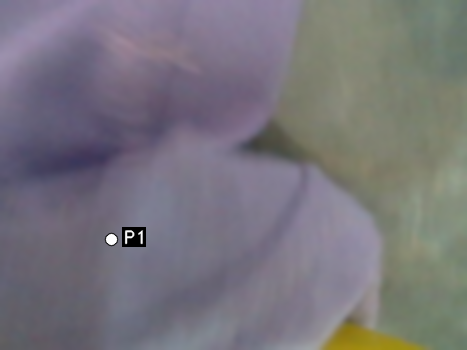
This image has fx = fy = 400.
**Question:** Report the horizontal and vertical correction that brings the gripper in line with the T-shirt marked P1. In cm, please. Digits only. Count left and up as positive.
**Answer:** (1.3, 3.1)

